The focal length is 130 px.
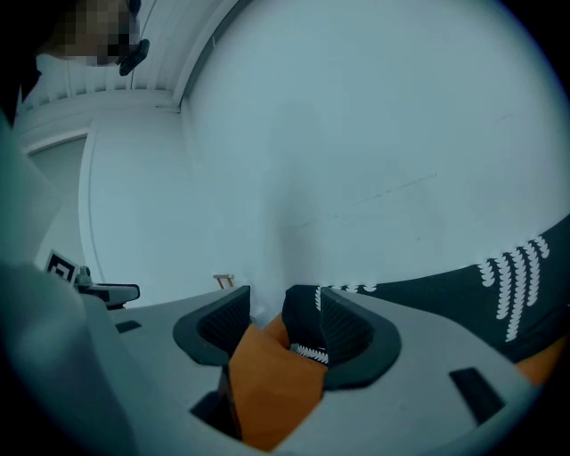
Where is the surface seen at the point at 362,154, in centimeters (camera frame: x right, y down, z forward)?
(21.3, -20.2, 33.0)

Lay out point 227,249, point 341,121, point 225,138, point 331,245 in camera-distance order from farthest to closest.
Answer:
point 227,249, point 225,138, point 331,245, point 341,121

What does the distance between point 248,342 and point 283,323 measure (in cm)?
20.3

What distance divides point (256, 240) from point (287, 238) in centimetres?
22.0

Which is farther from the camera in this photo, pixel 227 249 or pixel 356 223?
pixel 227 249

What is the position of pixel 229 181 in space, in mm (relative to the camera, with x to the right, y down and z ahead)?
(-343, -262, 743)

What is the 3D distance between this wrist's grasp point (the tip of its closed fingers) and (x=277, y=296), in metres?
0.74

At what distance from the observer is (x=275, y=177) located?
0.54 m

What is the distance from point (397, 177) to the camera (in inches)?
11.44

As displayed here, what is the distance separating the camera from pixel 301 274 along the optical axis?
23.15 inches

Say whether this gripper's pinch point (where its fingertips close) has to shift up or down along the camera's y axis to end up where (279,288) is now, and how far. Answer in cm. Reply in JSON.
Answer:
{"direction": "down", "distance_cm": 29.6}

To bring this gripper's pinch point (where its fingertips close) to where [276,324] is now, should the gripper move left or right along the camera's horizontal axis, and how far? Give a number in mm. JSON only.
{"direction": "left", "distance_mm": 44}

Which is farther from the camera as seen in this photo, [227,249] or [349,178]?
[227,249]

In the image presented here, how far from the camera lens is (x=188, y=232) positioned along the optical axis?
2.994 feet

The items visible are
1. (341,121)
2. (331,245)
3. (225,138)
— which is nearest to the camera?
(341,121)

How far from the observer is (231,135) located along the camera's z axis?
648mm

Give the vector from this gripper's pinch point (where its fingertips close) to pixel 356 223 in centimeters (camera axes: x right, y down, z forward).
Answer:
(22.0, -5.8, 28.6)

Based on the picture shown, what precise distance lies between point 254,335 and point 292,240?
41.0 cm

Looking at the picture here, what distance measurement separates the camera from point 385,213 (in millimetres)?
333

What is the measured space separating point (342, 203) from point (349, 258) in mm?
188

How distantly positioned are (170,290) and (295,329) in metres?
0.87

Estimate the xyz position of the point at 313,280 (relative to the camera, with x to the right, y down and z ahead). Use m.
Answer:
(0.109, 0.237, 0.553)

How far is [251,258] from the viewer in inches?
31.49

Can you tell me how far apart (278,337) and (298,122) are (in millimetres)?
862

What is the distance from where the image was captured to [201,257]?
934 mm

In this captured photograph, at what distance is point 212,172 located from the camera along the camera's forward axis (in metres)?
0.85
